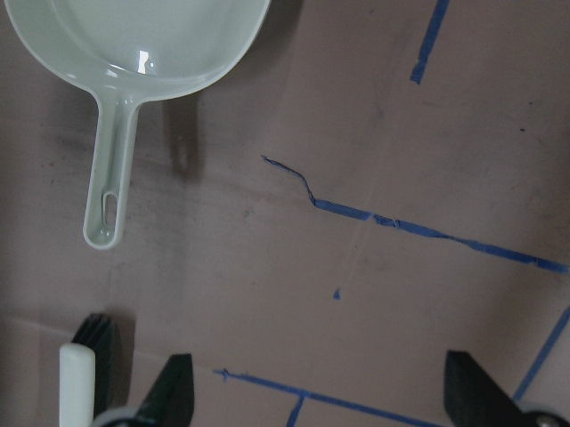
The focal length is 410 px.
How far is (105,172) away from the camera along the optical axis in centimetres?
34.8

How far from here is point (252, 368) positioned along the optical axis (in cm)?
49.6

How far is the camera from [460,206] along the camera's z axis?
0.41 meters

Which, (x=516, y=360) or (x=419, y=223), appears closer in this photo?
(x=419, y=223)

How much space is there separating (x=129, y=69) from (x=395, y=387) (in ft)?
1.48

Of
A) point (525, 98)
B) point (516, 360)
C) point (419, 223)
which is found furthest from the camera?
point (516, 360)

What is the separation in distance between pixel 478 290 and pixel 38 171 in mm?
480

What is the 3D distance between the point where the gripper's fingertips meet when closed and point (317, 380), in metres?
0.36

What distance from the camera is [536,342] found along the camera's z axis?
45.3 cm

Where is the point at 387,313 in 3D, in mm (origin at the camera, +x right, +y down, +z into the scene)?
(111, 110, 456)

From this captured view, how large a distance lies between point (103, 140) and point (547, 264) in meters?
0.44

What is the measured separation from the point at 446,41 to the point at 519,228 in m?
0.19

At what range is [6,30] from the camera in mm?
390

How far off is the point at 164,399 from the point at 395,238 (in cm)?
34.5

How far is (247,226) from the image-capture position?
435 millimetres

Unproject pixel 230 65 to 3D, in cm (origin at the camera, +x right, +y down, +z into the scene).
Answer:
(-4.5, -11.8, 32.9)

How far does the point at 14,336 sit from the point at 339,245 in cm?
41.8

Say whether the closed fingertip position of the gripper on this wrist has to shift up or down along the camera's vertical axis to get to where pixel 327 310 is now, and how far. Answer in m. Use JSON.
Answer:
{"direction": "down", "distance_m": 0.050}

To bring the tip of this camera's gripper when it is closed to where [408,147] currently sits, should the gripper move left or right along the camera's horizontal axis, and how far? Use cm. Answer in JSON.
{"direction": "right", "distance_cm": 10.3}

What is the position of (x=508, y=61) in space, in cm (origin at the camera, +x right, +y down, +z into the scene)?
(19.4, -13.3, 36.0)

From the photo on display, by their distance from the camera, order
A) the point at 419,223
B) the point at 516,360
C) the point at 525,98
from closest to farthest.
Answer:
the point at 525,98 < the point at 419,223 < the point at 516,360

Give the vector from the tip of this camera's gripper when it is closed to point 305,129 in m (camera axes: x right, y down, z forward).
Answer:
(0.006, -0.138, 0.237)

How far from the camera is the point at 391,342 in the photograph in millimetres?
468

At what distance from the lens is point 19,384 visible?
1.762 ft

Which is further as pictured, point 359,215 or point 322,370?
point 322,370

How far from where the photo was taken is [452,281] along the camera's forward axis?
436 millimetres

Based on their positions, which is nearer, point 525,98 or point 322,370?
point 525,98
